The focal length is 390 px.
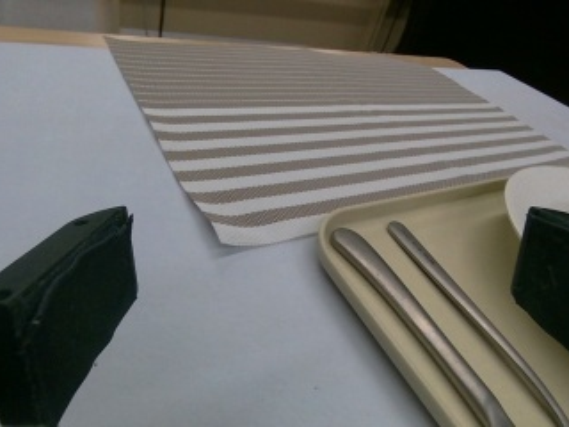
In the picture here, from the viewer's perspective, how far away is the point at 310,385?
0.153 m

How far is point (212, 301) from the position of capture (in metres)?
0.173

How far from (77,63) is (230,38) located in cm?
134.9

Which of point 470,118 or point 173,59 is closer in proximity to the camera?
point 173,59

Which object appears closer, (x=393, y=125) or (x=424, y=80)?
(x=393, y=125)

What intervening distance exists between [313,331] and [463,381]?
0.214 feet

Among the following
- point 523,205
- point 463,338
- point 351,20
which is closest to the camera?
point 463,338

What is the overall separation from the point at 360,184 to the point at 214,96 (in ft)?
0.483

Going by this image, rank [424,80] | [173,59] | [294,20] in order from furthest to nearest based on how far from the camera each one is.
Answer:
[294,20], [424,80], [173,59]

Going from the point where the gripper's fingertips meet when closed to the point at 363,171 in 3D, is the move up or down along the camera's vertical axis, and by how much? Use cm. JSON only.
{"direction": "up", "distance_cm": 3.4}

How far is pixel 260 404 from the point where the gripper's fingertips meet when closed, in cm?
7.9

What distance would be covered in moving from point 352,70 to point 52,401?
19.06 inches

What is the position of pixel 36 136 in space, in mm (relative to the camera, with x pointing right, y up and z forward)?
(-149, 47, 230)

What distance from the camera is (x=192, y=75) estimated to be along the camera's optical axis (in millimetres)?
352

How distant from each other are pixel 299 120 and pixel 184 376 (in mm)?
242

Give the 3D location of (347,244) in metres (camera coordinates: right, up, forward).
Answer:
(0.034, -0.017, 0.209)

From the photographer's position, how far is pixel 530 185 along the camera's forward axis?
266 millimetres

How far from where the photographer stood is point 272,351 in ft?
0.529

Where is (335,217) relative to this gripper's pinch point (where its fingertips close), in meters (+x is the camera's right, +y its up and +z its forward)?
(0.019, -0.001, 0.108)

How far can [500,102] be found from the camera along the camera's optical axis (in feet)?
1.724

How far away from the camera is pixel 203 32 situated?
4.797 ft

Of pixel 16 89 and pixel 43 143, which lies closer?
pixel 43 143

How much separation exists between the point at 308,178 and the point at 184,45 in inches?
9.60

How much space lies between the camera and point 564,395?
0.178m

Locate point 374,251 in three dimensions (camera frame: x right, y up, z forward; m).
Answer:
(0.048, -0.021, 0.209)

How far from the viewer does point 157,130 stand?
265mm

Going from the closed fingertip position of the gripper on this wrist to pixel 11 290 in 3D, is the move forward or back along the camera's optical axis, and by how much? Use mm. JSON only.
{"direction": "back", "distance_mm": 55}
